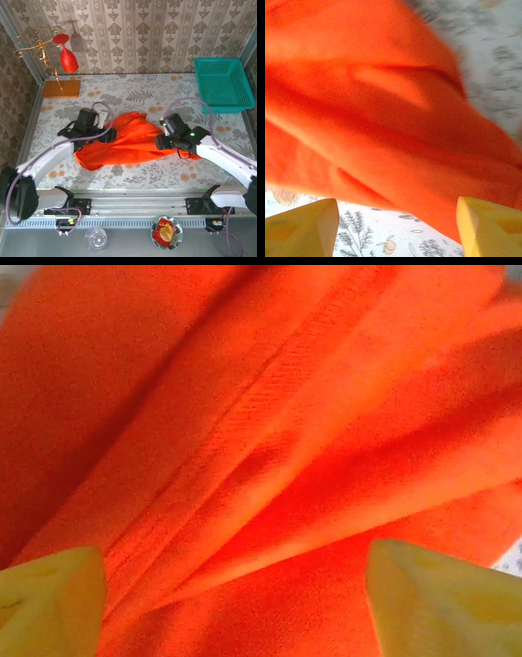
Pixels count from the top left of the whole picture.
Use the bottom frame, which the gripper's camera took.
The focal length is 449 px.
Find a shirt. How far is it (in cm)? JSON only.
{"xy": [258, 392], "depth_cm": 17.6}
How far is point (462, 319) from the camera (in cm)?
21.3
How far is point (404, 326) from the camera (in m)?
0.19
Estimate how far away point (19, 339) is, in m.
0.18
